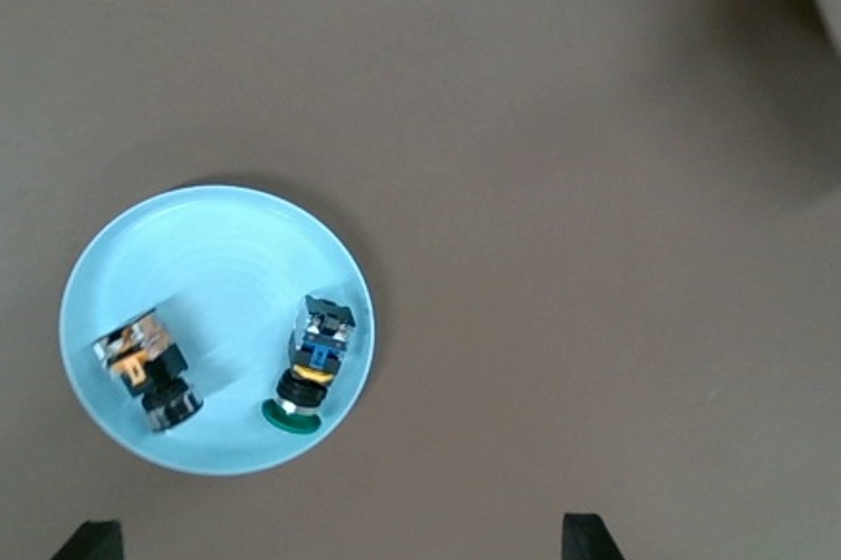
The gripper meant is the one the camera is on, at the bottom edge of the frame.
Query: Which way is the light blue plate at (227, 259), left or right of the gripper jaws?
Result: Left.
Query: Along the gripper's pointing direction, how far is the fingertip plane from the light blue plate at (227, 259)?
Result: 11.6 inches.
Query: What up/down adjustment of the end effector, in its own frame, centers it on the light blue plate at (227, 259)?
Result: 1.3 inches up.
